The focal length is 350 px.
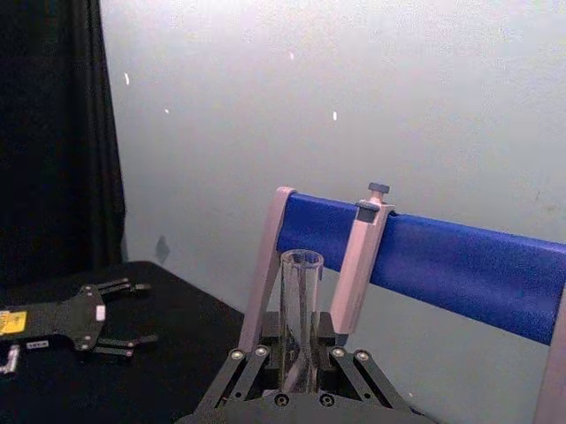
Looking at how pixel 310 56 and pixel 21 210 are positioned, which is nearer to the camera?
pixel 310 56

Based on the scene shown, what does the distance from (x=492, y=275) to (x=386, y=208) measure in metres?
0.095

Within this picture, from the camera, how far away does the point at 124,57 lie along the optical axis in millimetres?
852

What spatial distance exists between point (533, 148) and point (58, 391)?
608mm

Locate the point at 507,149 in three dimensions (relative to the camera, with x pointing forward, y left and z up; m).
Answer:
(0.339, -0.222, 0.062)

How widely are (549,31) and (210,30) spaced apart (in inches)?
20.14

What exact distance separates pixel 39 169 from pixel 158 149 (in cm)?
33.4

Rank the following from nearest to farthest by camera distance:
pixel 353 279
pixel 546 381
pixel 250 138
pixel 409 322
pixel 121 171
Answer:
pixel 546 381, pixel 353 279, pixel 409 322, pixel 250 138, pixel 121 171

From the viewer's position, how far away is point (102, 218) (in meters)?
0.950

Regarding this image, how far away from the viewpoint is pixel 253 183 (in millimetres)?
606

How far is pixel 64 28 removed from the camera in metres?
0.856

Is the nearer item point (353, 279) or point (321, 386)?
point (321, 386)

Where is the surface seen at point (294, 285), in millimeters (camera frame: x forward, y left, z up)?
(137, -5, -29)

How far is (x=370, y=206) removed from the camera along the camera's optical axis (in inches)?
11.53

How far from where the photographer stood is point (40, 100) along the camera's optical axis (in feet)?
2.770

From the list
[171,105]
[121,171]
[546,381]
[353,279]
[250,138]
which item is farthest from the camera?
[121,171]

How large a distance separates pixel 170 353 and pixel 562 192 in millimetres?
532

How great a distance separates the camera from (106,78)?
0.913 meters

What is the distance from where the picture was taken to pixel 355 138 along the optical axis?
0.454 m

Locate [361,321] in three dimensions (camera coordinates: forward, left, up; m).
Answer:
(0.484, -0.112, -0.152)

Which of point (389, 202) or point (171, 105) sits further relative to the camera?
point (171, 105)

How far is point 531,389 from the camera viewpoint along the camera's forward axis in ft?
1.164

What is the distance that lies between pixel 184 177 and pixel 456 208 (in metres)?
0.552
